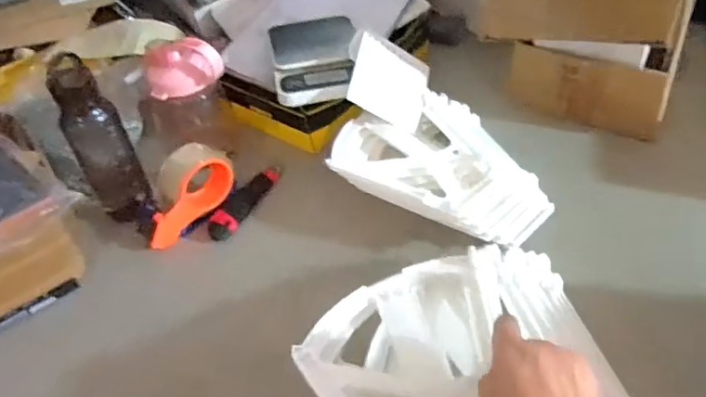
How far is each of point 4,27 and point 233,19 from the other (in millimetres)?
360

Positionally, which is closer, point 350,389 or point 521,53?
point 350,389

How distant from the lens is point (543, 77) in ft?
2.903

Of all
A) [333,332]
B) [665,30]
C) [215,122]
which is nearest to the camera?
[333,332]

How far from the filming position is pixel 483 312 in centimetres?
59.1

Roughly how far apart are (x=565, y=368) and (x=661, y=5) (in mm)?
493

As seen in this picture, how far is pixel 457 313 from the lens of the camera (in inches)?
23.66

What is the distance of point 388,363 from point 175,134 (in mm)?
523

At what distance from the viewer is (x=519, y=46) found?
33.95 inches

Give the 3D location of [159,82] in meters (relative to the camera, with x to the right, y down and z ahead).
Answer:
(-0.272, -0.168, 0.808)

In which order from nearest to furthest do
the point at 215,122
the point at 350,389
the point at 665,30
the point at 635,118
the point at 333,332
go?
the point at 350,389, the point at 333,332, the point at 665,30, the point at 635,118, the point at 215,122

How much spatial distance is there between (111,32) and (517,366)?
0.829 metres

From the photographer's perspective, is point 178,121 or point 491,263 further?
point 178,121

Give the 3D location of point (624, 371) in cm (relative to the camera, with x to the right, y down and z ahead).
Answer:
(29.3, 18.4, 61.5)

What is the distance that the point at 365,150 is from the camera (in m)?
0.801

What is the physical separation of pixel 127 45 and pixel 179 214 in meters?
0.346

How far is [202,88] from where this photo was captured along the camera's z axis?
2.684ft

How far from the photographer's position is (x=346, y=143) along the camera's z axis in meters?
0.797

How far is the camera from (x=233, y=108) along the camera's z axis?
0.918 metres

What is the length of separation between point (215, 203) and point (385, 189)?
255mm

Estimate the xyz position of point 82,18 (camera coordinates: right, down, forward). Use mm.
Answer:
(-473, -321, 1000)

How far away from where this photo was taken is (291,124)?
0.901 meters
